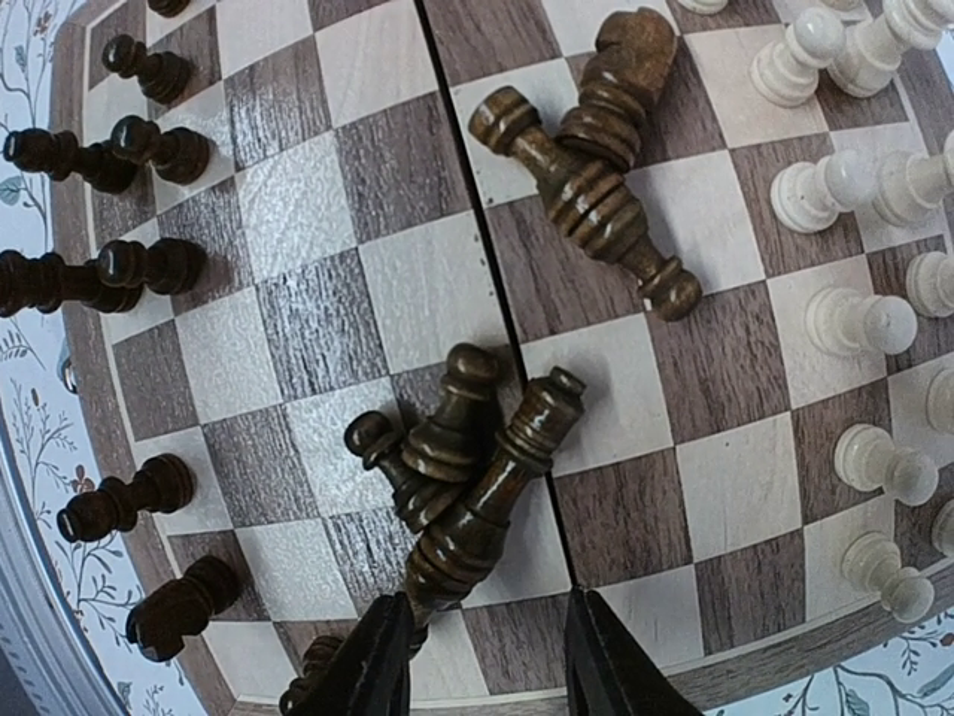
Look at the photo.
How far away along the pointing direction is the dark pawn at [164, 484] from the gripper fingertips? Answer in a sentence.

The along-axis distance from the fingertips to the dark pawn at [164, 484] works out to 0.030 m.

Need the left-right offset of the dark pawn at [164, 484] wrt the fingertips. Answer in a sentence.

The side-to-side move that centers the gripper on the dark pawn at [164, 484] is 0.087 m to the left.

